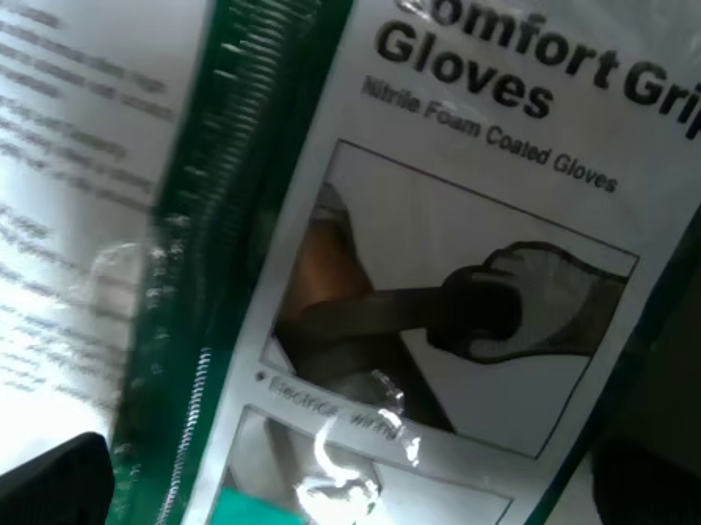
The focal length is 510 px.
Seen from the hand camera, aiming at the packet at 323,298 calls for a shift up.
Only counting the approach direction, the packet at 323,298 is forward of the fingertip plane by 8 mm.
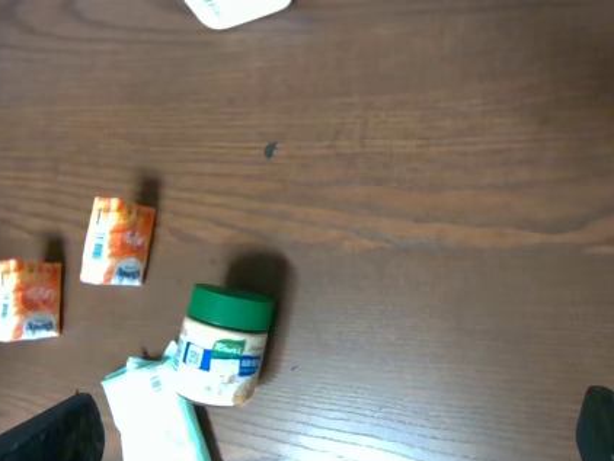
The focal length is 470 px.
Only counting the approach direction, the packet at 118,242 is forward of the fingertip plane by 301 mm.
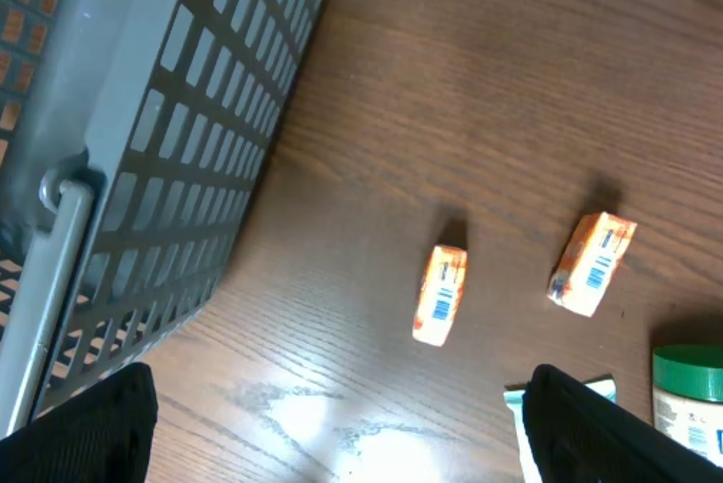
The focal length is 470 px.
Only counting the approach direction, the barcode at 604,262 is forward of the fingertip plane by 217 mm.
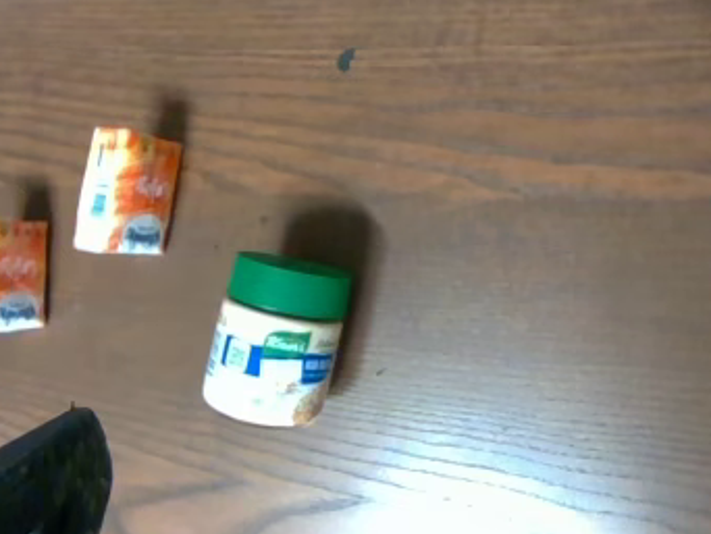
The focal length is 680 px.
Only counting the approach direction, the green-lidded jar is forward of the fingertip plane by 228 mm.
